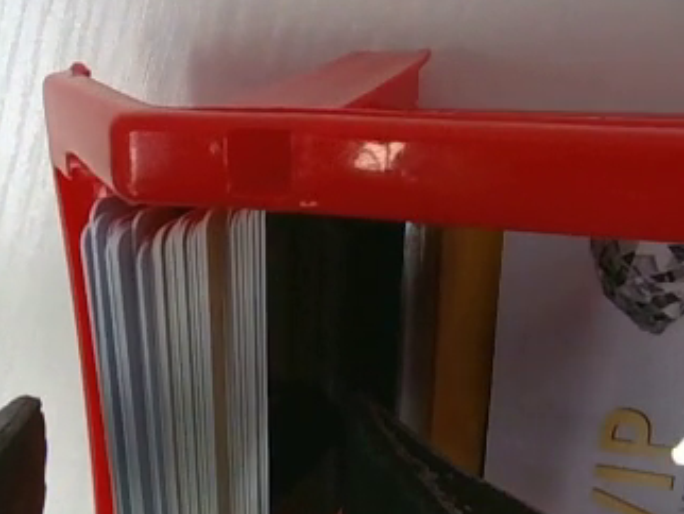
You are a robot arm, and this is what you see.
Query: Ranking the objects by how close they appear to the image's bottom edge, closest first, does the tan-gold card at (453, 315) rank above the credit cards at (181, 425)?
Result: no
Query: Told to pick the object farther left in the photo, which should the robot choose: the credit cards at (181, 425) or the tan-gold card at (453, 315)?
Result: the credit cards
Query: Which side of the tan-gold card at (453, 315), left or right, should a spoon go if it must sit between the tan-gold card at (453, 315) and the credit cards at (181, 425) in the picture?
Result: left
